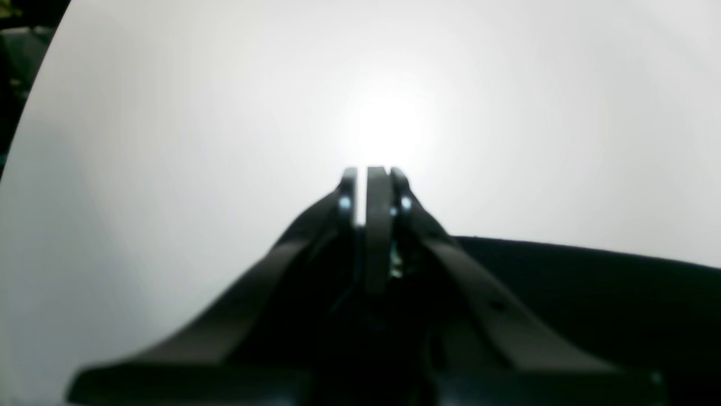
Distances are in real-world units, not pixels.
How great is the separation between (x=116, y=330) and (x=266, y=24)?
0.24 m

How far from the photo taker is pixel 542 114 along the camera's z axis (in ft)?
0.72

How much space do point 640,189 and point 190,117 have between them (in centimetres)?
32.2

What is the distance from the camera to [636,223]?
0.20m

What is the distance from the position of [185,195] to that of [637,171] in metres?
0.32

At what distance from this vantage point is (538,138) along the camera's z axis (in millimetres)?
216

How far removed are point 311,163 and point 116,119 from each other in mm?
149

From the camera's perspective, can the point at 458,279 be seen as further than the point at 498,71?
No

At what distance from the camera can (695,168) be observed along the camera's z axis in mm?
211

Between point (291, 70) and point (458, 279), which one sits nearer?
point (458, 279)

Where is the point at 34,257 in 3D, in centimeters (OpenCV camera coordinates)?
(-23.1, 3.6, 20.8)

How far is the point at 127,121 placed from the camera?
0.729 feet

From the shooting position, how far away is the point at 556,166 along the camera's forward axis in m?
0.21

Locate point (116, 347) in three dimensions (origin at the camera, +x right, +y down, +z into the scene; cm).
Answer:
(-16.5, 9.3, 20.0)

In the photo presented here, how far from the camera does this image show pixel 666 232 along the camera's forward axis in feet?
0.67

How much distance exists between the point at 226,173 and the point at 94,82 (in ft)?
0.42

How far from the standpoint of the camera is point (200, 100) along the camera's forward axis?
0.22m

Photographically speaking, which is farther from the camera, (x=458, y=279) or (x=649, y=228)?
(x=649, y=228)

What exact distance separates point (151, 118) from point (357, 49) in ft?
0.52

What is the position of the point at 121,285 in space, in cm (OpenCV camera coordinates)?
(-16.5, 5.4, 20.5)

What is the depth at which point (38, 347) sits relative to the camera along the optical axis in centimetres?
19.9
